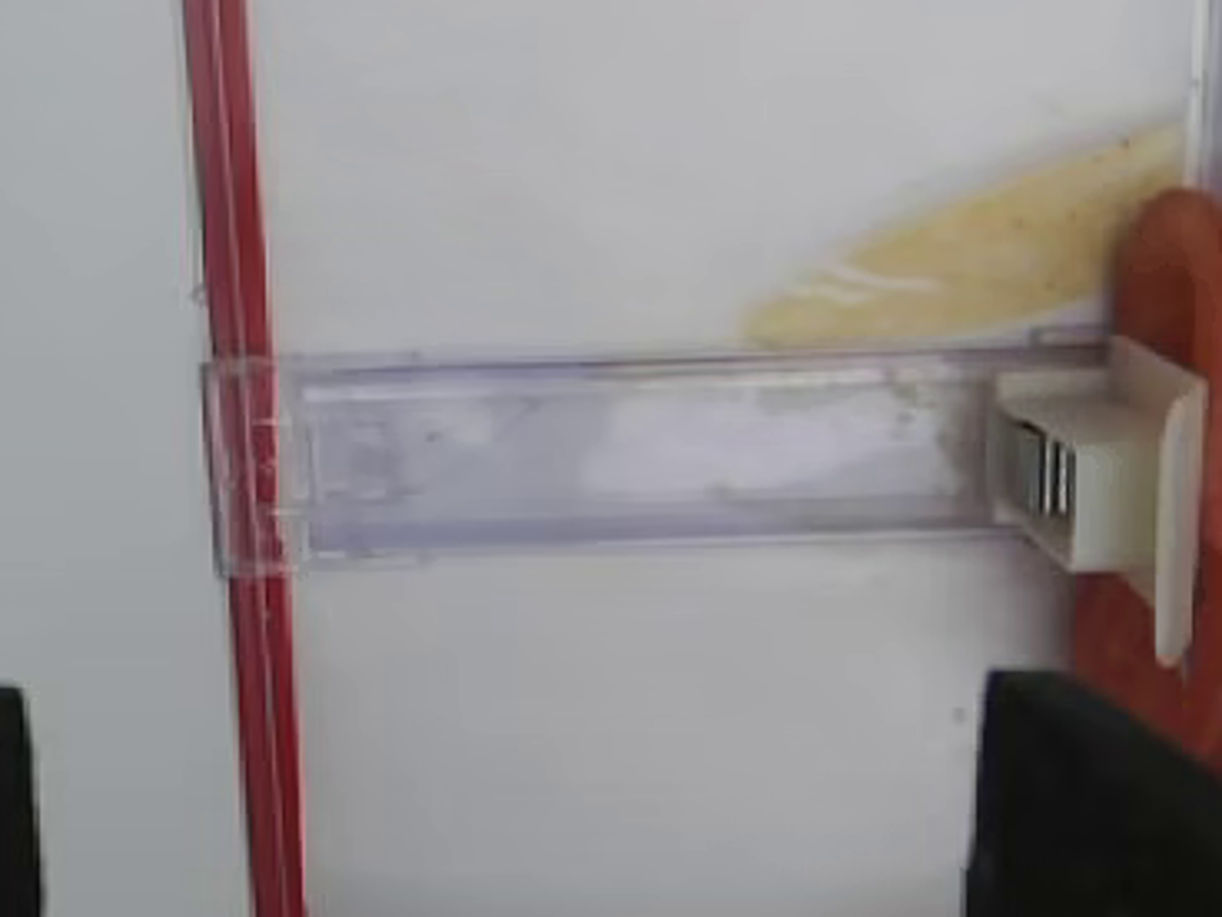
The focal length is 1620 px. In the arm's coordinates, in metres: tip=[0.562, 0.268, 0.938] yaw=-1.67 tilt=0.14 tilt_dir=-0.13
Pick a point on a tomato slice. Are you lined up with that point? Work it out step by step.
Tomato slice: pixel (1180, 280)
Where the gripper would land: (488, 359)
Gap right in the picture ≈ 0.104 m
Gap up in the picture ≈ 0.018 m
Picture right, in the arm's axes = (cos(yaw), sin(yaw)) = (cos(-1.67), sin(-1.67)) = (-0.099, -0.995)
Picture up, in the arm's axes = (-sin(yaw), cos(yaw)) = (0.995, -0.099)
Move = gap right * picture right + gap up * picture up = 0.104 * (-0.099, -0.995) + 0.018 * (0.995, -0.099) = (0.008, -0.105) m
Target = tip + move = (0.562, 0.268) + (0.008, -0.105) = (0.570, 0.163) m
Length of the move = sqrt(0.008^2 + (-0.105)^2) = 0.105 m
Lined up (within 0.02 m)? 0.105 >= 0.02, so no
